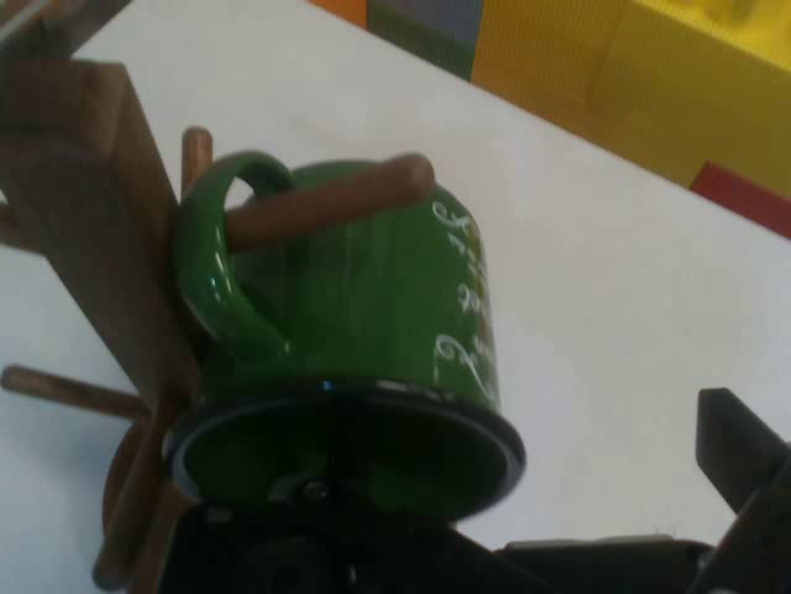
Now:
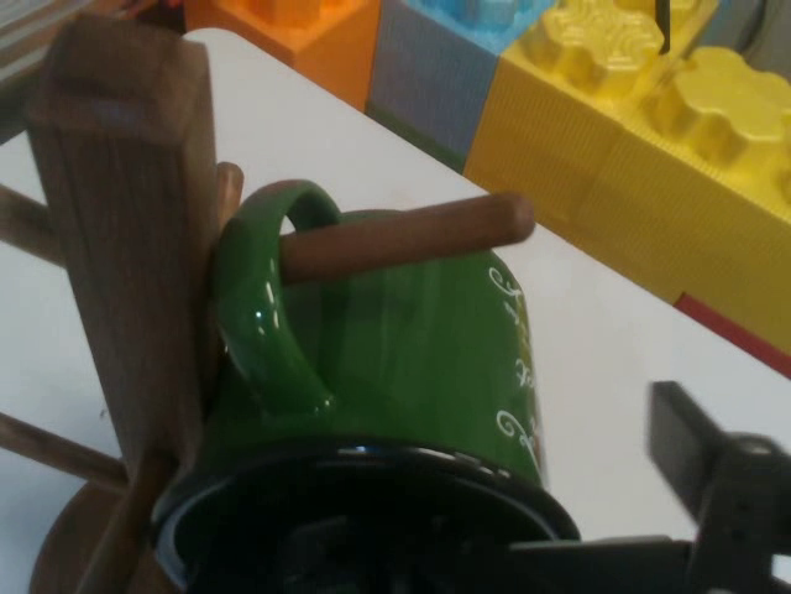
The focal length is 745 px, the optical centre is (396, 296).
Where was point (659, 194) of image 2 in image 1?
[672, 63]
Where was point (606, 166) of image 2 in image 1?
[616, 40]
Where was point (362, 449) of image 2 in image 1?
[314, 386]
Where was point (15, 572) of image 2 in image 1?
[87, 496]
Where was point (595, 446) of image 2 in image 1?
[600, 331]
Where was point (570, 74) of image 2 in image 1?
out of view
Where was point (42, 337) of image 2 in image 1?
hidden
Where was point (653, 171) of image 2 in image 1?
[664, 39]
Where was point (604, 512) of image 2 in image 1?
[612, 391]
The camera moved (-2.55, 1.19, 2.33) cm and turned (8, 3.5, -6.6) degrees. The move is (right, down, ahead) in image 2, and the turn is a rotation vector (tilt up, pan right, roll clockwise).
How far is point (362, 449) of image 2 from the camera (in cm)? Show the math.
Same point in image 1: (314, 386)
Lens distortion: small
Corrected for the turn = (314, 386) rotated by (-8, -3.5, 6.6) degrees = (248, 482)
Disparity in x = 248 - 362 = -114 px
Pixels from centre = 248 - 396 = -148 px
Depth = (focal length * move right - pixels from centre * move ahead) / disparity = (745 * (-2.55) - (-148) * 2.33) / (-114) = (-1899.75 - (-344.84)) / (-114) = -1554.91 / (-114) = 13.6 cm
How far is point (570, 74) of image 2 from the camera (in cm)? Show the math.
Same point in image 1: out of view, so can't triangulate
Depth by eye ≈ 88.7 cm
